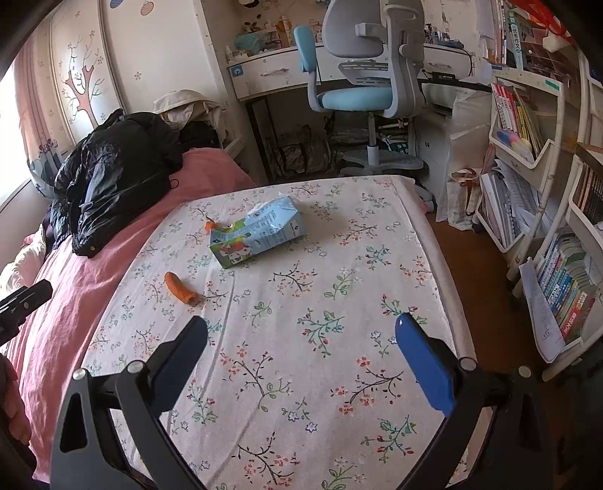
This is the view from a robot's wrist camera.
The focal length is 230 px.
How long would the carton at 256,232 be if I held it up to a ruler? Answer in centimeters. Number only. 12.1
Find the distance between the blue-grey desk chair at 362,75 and the camera. Answer in centimeters. Number only. 57.2
